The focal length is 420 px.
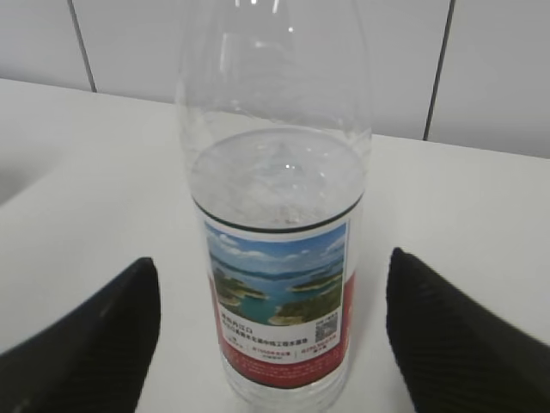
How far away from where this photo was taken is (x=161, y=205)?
0.317m

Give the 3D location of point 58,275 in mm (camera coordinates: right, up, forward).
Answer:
(-135, -52, 261)

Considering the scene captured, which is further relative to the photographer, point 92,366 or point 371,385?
point 371,385

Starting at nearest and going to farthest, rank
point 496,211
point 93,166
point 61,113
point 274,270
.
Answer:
point 274,270
point 496,211
point 93,166
point 61,113

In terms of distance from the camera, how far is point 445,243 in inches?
10.62

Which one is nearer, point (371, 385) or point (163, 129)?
point (371, 385)

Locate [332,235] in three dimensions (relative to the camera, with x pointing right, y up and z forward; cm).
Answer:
(1.6, -1.3, 12.2)

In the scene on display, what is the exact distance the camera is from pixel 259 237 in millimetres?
114

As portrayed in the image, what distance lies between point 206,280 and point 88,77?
16.13 inches

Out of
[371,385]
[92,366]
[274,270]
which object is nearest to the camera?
[92,366]

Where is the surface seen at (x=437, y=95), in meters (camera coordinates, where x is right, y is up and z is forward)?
(0.156, 0.092, 0.412)

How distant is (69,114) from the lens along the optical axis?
1.514ft

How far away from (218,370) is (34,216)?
19.6 cm

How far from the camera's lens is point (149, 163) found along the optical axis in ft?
1.213

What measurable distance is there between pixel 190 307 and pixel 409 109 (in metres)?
0.302

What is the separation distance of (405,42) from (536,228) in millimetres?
208

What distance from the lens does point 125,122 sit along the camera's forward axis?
440 mm

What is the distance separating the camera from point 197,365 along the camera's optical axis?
0.680 feet

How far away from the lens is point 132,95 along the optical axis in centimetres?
54.3

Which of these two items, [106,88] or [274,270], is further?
[106,88]

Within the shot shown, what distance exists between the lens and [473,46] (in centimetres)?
38.1

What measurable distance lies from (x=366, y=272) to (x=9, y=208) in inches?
10.51

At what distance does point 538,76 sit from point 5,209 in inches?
17.92
